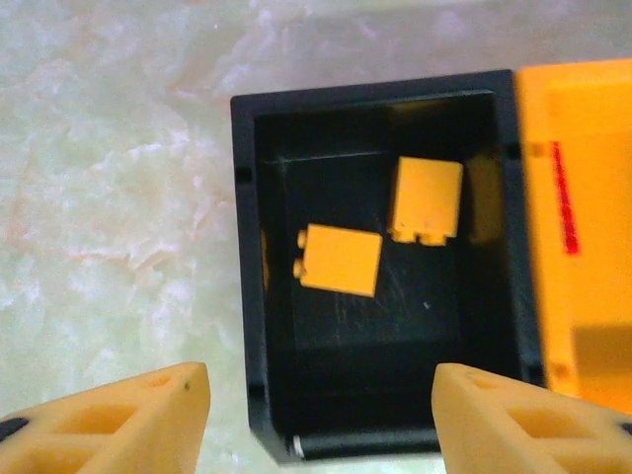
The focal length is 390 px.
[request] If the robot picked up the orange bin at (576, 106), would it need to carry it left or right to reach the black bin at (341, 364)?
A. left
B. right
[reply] A
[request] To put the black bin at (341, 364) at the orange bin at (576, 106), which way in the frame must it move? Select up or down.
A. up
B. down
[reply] A
